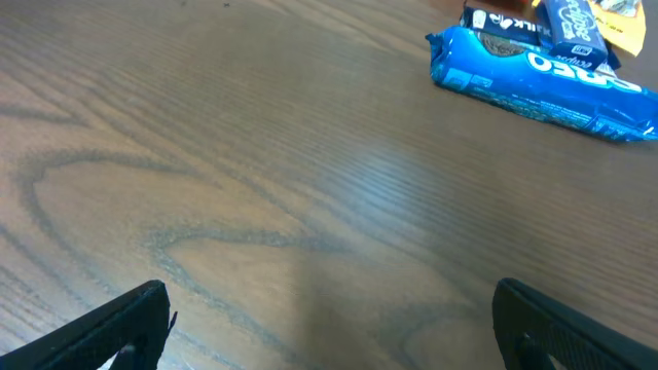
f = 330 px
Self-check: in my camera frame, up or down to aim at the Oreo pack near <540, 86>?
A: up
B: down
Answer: A
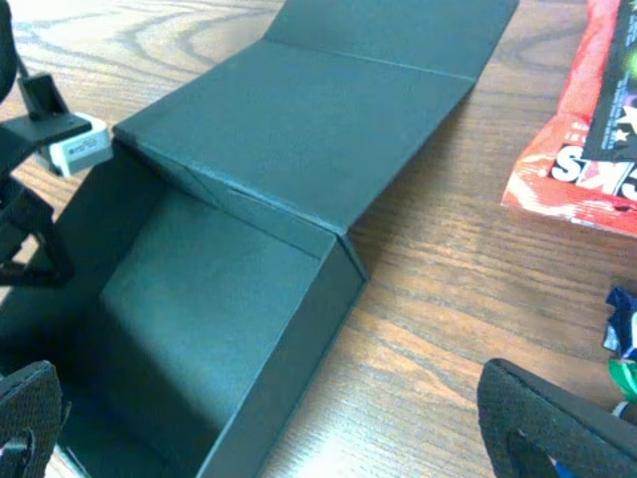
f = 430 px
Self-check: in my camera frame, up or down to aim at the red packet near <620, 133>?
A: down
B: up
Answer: B
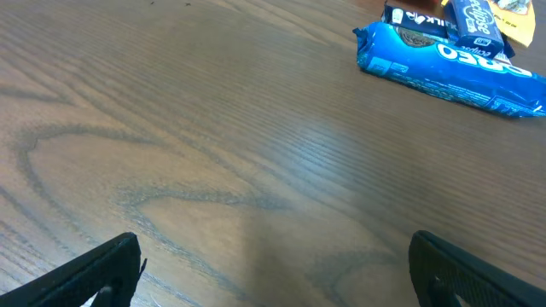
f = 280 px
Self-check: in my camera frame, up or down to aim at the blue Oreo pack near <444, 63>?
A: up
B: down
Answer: A
